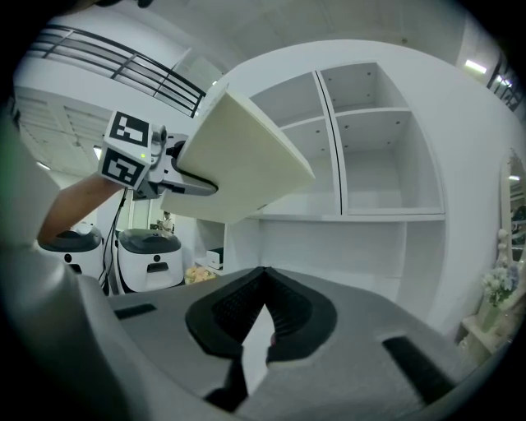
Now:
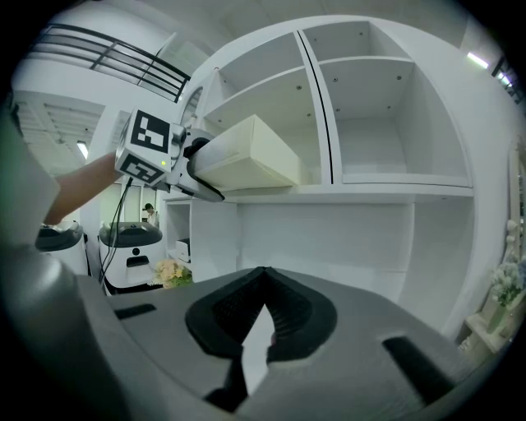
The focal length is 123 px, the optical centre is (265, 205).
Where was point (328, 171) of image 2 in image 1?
[338, 204]
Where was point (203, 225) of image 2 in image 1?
[234, 238]
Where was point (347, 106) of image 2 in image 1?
[354, 143]
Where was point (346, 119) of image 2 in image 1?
[353, 152]
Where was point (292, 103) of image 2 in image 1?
[311, 141]
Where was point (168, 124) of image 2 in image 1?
moved
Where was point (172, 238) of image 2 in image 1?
[200, 247]
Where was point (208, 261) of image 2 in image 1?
[236, 268]
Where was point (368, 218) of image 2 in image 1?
[369, 234]
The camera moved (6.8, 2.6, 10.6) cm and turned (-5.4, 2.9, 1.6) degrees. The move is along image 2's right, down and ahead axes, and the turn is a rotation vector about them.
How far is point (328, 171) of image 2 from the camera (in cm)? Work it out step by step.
Match in image 1: (338, 204)
Lens distortion: too large to triangulate
Depth ≈ 18.7 cm
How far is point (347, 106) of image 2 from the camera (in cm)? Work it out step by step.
Match in image 1: (354, 143)
Lens distortion: too large to triangulate
Depth ≈ 30.1 cm
